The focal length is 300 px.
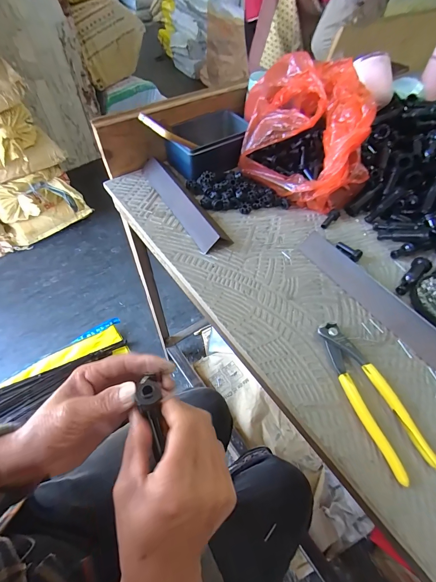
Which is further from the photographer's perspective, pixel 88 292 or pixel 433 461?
pixel 88 292

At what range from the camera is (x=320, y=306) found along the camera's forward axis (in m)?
0.386

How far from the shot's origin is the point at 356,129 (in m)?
0.439

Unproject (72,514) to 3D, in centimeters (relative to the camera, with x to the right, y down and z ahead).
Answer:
(-19.0, 29.1, 38.4)

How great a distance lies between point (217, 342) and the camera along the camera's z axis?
3.651 ft

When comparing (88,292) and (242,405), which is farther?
(88,292)

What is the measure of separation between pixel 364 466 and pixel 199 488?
7.23 inches

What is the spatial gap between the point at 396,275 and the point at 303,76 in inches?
13.84

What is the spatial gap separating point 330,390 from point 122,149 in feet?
1.634

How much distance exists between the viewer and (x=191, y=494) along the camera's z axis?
17.6cm

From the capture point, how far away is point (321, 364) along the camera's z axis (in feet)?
1.101

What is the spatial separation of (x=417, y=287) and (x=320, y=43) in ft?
3.584

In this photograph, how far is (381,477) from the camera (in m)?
0.273

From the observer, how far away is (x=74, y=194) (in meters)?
1.497

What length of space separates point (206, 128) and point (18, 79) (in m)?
1.065

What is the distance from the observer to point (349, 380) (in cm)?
31.8

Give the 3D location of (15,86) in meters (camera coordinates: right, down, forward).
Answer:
(-0.789, -0.795, 1.152)

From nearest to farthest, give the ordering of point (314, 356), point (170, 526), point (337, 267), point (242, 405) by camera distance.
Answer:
point (170, 526)
point (314, 356)
point (337, 267)
point (242, 405)

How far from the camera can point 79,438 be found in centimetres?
22.7

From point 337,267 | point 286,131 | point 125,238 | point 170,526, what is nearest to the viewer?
point 170,526

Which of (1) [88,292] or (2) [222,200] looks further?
(1) [88,292]

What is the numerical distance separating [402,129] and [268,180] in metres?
0.272

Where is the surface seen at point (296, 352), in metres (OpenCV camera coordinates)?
(0.092, 0.071, 0.345)
